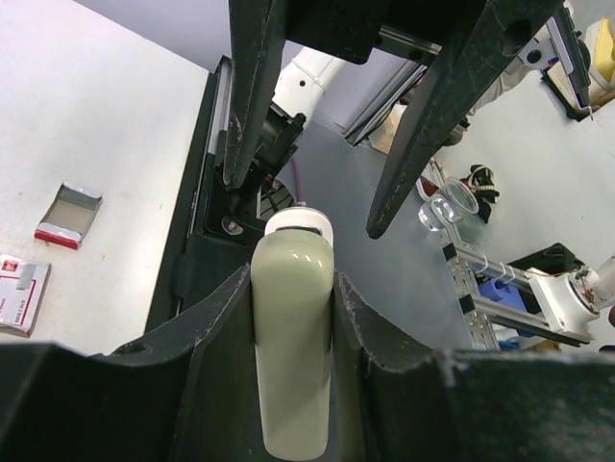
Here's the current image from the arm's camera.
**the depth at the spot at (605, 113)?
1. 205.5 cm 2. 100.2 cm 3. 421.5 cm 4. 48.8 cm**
1.

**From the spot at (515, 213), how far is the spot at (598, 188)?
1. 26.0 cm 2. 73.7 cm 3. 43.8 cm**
3.

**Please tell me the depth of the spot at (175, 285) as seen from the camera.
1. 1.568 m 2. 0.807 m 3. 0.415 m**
3.

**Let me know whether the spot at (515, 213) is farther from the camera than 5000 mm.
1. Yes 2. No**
2.

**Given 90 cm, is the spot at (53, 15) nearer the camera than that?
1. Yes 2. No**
1.

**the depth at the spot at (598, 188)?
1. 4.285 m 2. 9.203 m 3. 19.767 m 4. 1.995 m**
4.

